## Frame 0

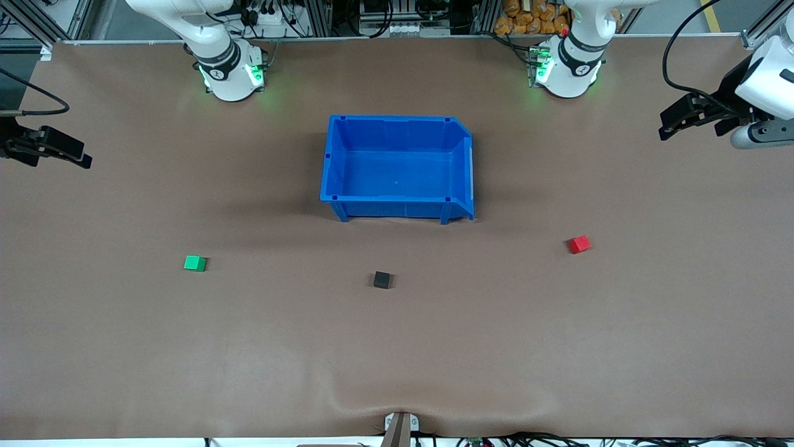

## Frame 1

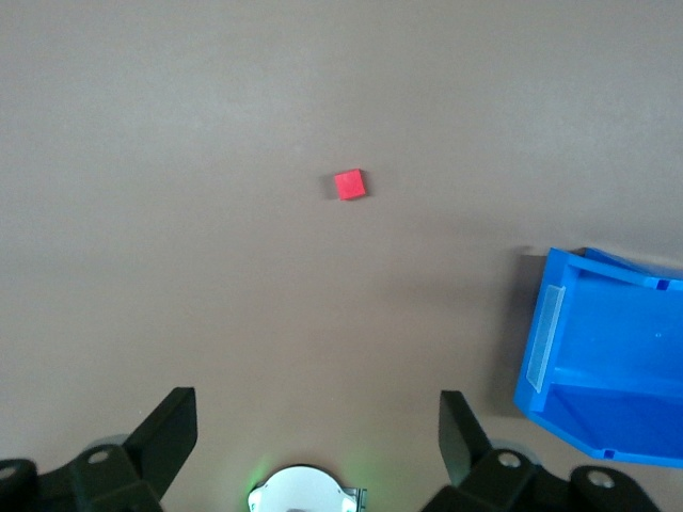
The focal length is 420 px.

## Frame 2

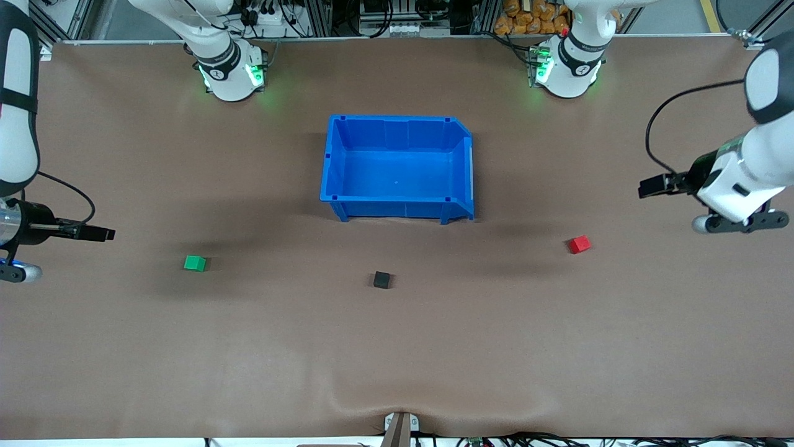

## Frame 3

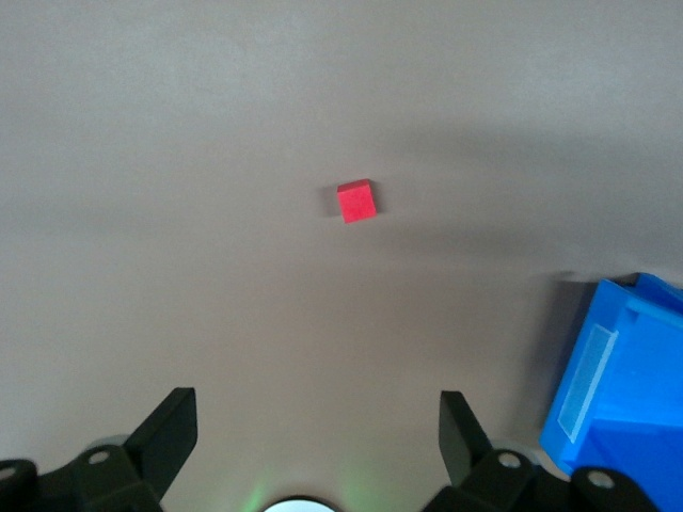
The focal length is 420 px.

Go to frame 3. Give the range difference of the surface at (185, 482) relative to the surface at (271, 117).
By about 0.191 metres.

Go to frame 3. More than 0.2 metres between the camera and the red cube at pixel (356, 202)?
yes

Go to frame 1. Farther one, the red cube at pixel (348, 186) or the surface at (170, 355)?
The surface at (170, 355) is the farther one.

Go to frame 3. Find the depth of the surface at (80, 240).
Maybe 0.477 metres.

